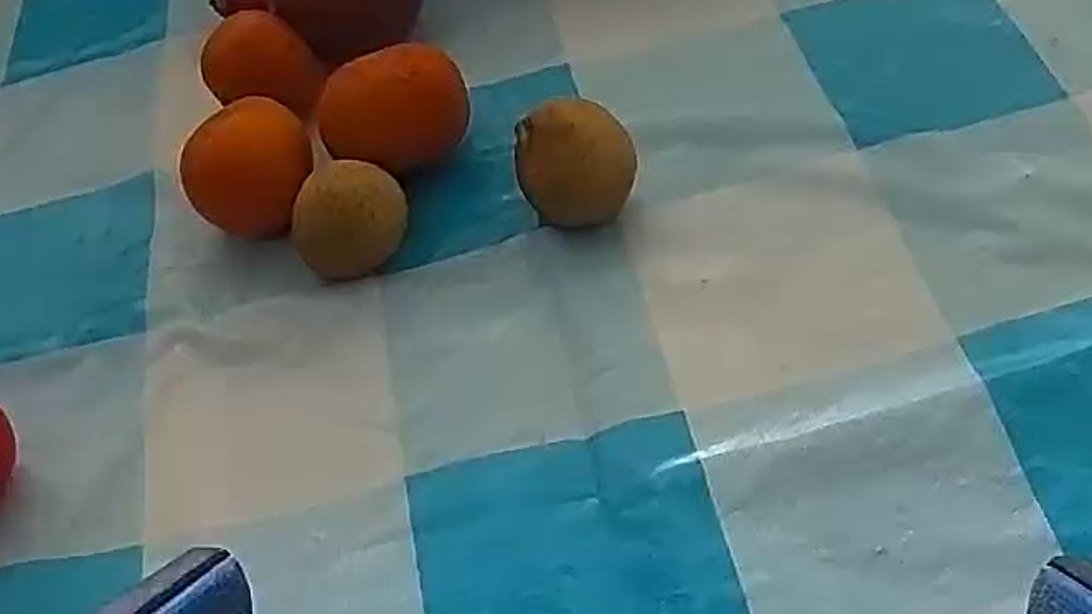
Would the NumPy slice img[:, img.shape[1] // 2:] include the part of the blue-and-white checked cloth located at (1056, 210)? -> yes
Which way, right or left, should the blue-and-white checked cloth located at (1056, 210) be pushed, as seen from the camera, to bring it to the middle of the picture? -> left
